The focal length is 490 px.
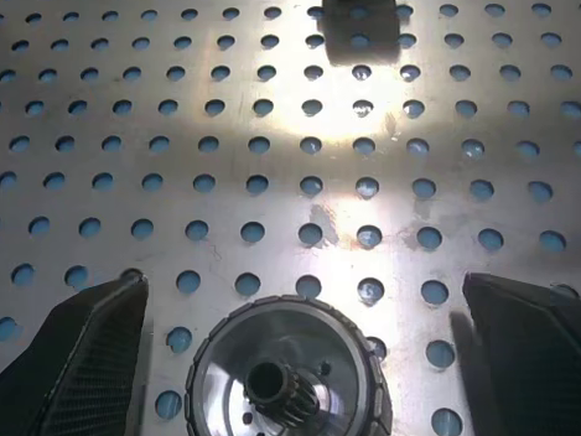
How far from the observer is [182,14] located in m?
0.17

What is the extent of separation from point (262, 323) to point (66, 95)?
4.27 inches

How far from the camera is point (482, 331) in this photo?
0.10m

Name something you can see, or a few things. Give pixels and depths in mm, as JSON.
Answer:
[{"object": "roller", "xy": [286, 413], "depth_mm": 77}]

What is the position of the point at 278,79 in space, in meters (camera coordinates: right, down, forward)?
(-0.004, -0.042, 0.153)

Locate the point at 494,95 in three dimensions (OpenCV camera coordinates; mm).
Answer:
(59, -35, 147)

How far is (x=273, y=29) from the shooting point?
16.6 centimetres

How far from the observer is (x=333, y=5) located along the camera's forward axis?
6.77 inches

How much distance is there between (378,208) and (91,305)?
0.248 ft

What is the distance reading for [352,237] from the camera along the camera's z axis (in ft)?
0.40

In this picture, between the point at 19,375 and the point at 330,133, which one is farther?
the point at 330,133

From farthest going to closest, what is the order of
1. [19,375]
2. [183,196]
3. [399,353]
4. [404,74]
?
1. [404,74]
2. [183,196]
3. [399,353]
4. [19,375]

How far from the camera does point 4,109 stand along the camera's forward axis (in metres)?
0.15

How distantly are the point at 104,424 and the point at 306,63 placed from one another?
0.398ft

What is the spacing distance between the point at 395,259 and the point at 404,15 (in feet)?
0.31

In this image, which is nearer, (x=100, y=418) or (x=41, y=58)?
(x=100, y=418)

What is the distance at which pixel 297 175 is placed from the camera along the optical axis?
13.2cm

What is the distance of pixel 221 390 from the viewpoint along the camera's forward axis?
0.08 m
